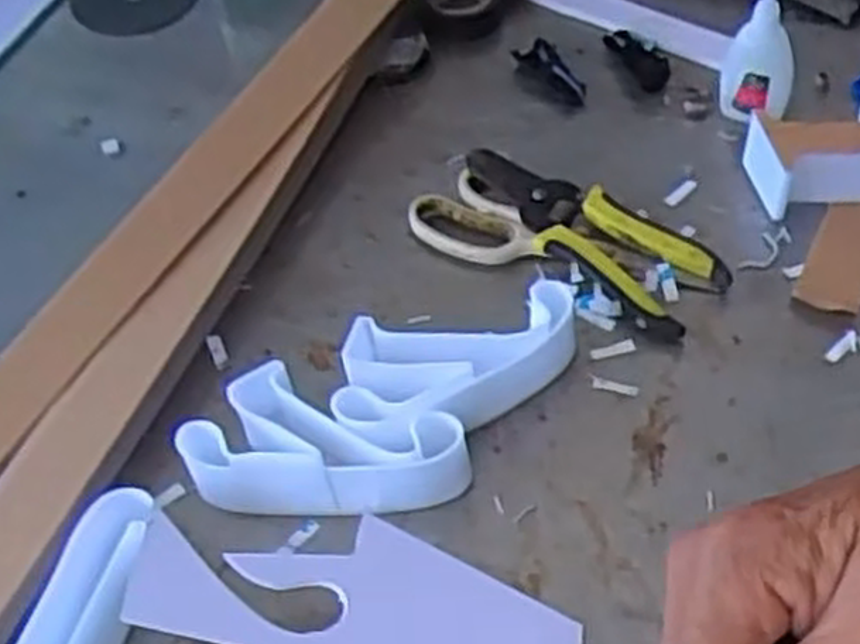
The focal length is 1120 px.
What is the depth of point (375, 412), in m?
0.556
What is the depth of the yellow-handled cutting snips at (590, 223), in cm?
66.6
